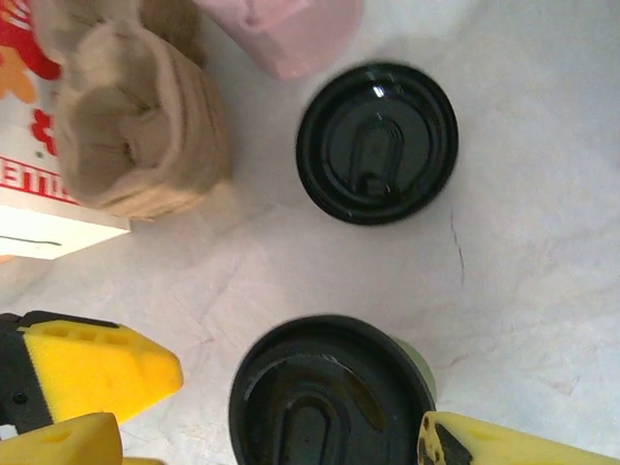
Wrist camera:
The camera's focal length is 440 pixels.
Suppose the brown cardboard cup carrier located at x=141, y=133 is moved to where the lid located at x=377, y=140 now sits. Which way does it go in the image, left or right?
right
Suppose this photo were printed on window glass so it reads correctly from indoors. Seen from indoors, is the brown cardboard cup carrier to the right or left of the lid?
left
